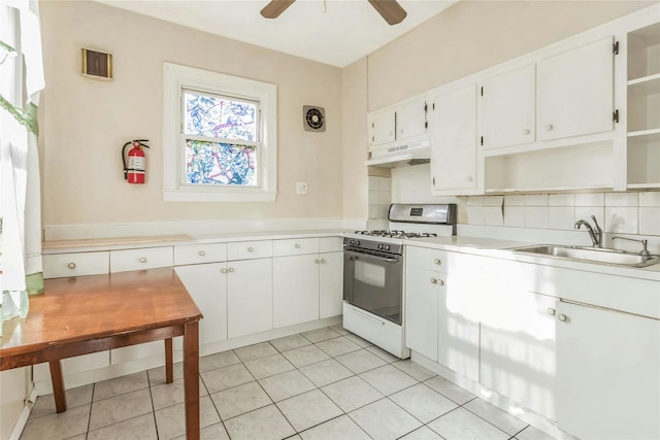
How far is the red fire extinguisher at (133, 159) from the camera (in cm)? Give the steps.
Edge pixels: (136, 139), (133, 184)
Physical size ≈ 35.3 cm
Apparent size = √((136 - 133)² + (184 - 139)²) = 45 px
Focal length ≈ 330 px
Distance = focal length · physical size / apparent size = 330 · 35.3 / 45 = 258.9 cm
